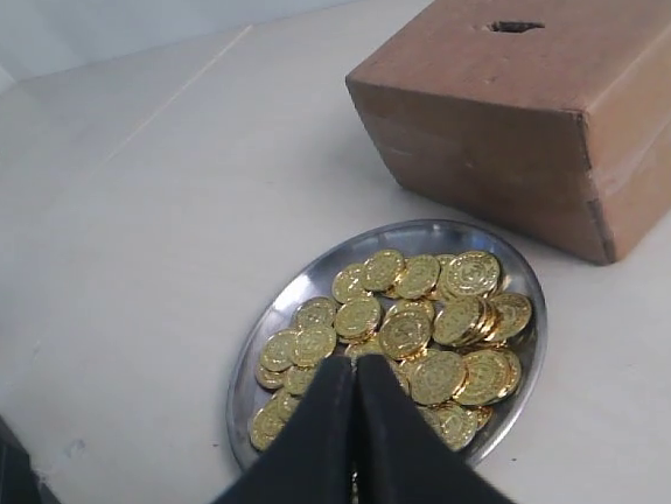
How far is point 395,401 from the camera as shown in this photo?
0.095 m

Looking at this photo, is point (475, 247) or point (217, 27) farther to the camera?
point (217, 27)

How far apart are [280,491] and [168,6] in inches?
48.92

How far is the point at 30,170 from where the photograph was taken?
107.3 centimetres

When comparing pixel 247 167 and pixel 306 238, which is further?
pixel 247 167

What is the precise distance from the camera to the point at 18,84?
1896mm

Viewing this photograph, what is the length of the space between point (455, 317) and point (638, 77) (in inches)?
6.24

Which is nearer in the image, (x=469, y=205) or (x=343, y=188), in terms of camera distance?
(x=469, y=205)

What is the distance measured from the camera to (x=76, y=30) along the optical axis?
1.466 metres

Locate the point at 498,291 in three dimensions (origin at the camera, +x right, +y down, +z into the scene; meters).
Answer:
(0.097, 0.023, 0.342)

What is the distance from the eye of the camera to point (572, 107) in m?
0.256

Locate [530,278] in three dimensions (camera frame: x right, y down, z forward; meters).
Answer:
(0.110, 0.015, 0.325)

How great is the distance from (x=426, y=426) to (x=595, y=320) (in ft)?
0.816

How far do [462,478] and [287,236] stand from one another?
442 mm

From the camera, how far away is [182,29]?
1.191 metres

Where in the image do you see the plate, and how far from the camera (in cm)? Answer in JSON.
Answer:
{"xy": [424, 228], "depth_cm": 40.6}

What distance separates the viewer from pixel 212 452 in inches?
14.87

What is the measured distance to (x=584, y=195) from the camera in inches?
11.35
